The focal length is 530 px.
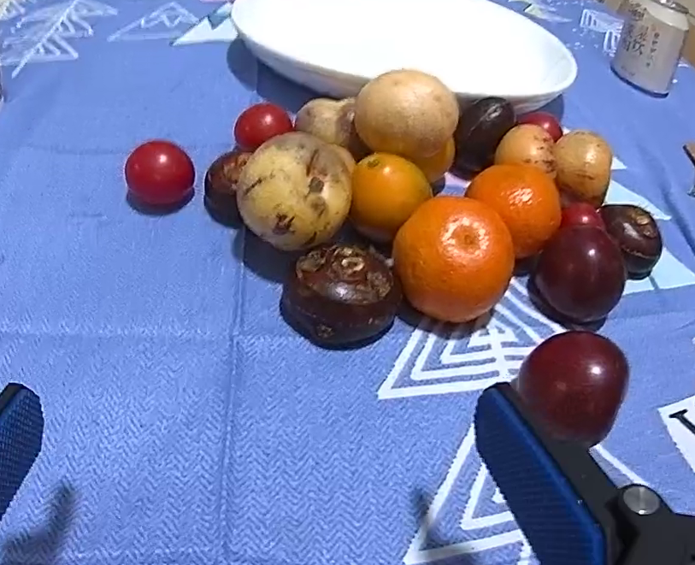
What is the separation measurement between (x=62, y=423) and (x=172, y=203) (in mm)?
120

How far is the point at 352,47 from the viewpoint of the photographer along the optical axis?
14.54 inches

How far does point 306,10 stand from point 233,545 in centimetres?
40.0

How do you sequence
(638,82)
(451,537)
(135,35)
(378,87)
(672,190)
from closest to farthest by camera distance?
1. (451,537)
2. (378,87)
3. (672,190)
4. (135,35)
5. (638,82)

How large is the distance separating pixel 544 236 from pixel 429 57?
0.218 meters

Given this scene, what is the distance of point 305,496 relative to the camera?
0.150m

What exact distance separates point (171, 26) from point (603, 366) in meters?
0.415

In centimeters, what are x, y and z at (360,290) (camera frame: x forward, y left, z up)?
(18.5, -0.5, -0.3)

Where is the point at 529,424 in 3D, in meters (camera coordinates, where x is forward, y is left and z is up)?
(0.096, -0.036, -0.028)

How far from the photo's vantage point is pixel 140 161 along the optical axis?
0.218 metres

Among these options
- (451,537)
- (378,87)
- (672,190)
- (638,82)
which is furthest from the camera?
(638,82)

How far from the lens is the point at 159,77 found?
326mm

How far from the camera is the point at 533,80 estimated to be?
361 mm

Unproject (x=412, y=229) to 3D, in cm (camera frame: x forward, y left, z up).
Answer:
(19.3, -2.4, 1.9)

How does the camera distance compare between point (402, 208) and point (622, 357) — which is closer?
point (622, 357)

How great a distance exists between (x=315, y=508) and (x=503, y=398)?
0.073 metres

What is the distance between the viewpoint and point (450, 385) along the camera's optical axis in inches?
7.35

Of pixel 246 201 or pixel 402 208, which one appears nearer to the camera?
pixel 246 201

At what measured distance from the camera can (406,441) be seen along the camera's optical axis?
16.9 centimetres

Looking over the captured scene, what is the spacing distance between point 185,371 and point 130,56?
0.287 m

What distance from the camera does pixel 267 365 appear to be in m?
0.182

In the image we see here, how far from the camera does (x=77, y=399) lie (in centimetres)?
15.9

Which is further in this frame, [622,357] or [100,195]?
[100,195]
